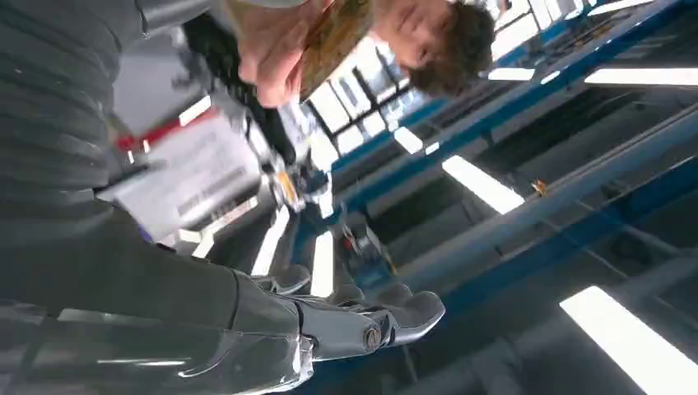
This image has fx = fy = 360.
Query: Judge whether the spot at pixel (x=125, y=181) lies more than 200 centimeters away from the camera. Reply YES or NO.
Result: NO
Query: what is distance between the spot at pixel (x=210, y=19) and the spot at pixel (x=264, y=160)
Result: 83.0 centimeters
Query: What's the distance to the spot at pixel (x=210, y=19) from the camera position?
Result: 194.0 centimeters
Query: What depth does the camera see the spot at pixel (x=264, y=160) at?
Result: 197.9 centimeters
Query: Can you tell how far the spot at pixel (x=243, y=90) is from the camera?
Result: 197.4 centimeters
